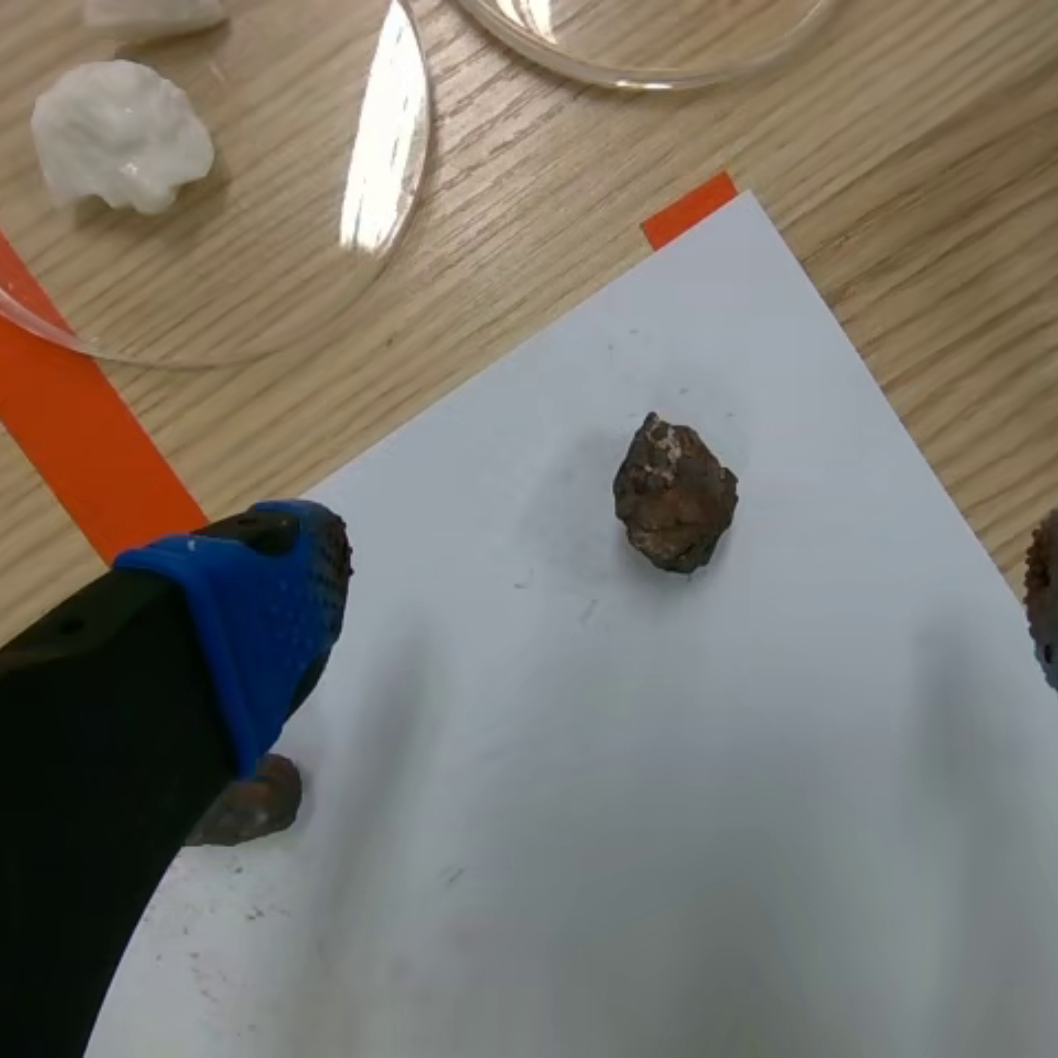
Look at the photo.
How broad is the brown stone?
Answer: 0.9 inches.
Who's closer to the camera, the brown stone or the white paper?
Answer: The brown stone.
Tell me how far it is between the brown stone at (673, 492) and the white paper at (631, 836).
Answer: 2.7 inches.
